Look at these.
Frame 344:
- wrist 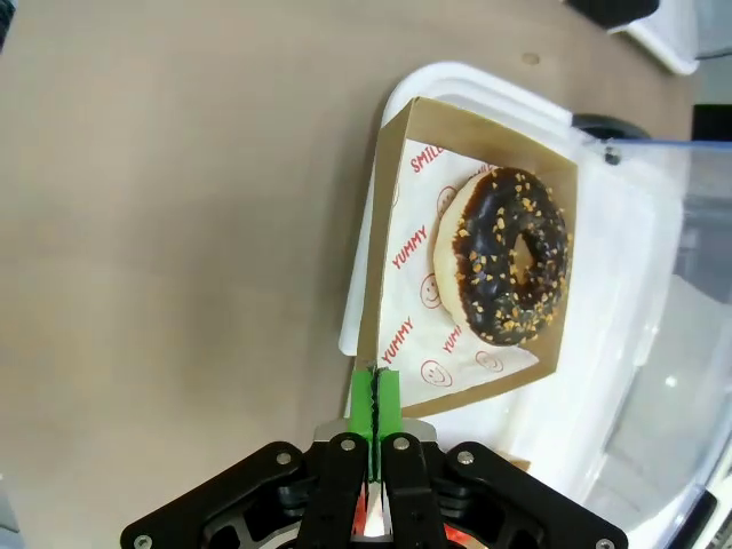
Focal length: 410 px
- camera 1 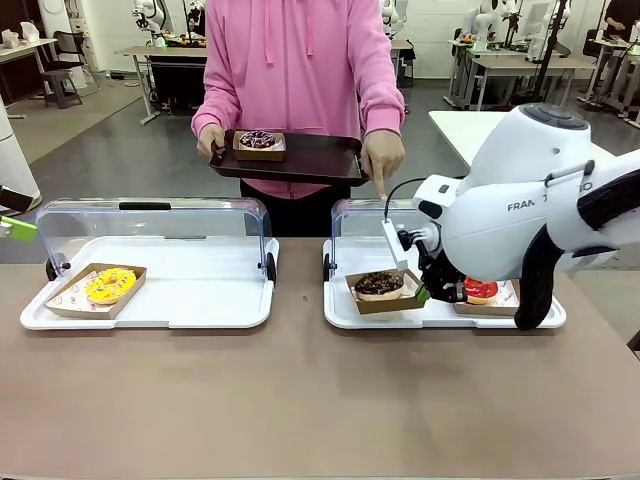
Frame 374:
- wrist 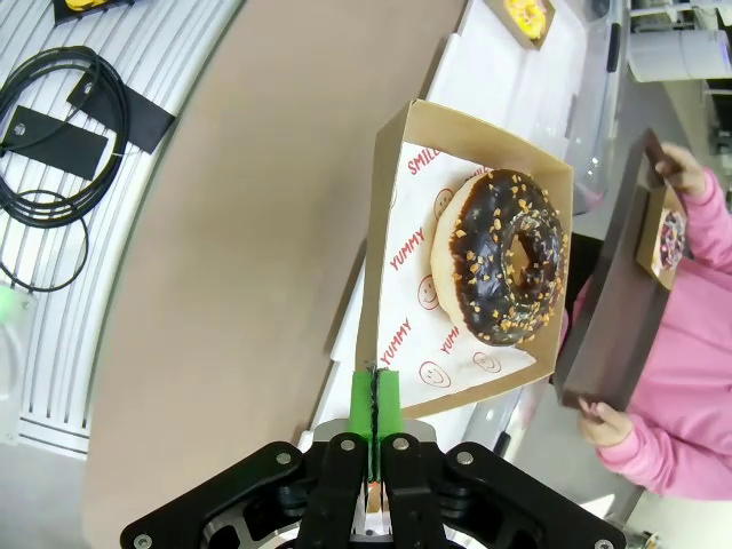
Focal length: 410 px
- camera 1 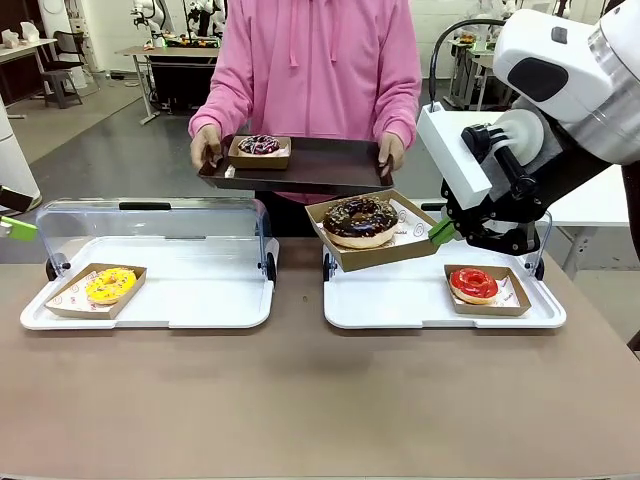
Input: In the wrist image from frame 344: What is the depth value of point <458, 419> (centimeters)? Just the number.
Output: 30
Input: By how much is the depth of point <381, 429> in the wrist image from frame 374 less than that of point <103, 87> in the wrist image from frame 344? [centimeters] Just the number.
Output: 7
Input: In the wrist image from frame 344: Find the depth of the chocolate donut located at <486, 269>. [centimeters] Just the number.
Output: 17
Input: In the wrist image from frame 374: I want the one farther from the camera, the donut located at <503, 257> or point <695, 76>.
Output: point <695, 76>
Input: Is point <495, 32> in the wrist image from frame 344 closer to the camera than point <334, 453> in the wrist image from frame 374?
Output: no
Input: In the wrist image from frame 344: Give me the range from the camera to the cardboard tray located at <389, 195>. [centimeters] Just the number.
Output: 15
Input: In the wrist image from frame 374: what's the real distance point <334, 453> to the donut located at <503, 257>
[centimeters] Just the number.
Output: 12
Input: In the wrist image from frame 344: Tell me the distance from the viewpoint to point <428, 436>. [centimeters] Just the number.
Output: 11
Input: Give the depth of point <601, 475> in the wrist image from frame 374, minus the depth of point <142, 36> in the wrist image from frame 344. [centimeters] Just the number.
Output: 320
